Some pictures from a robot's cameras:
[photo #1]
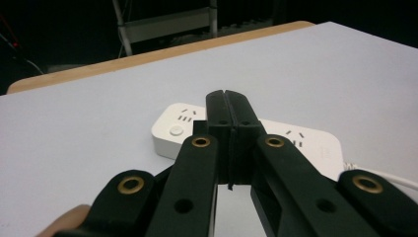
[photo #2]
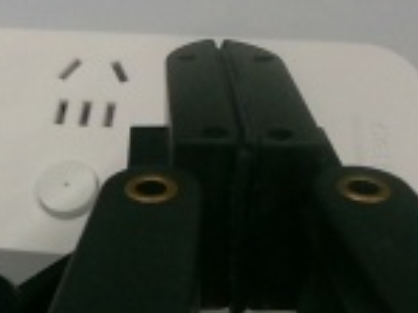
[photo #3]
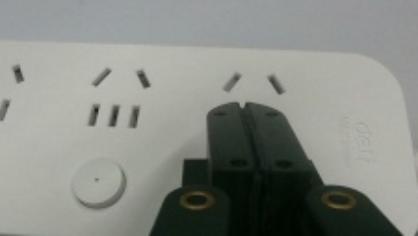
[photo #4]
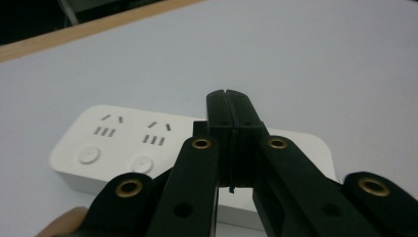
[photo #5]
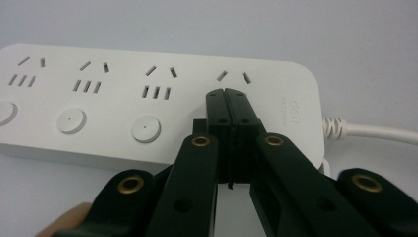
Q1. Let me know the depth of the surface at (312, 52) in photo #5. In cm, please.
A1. ~16.7 cm.

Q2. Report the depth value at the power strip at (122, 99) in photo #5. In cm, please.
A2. ~12.3 cm.

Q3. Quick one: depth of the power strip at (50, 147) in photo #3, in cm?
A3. ~12.4 cm.

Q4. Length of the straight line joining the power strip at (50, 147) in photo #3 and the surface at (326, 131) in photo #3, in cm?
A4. ~8.4 cm.

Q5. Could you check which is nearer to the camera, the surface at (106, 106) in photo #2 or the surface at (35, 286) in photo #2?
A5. The surface at (35, 286) in photo #2.

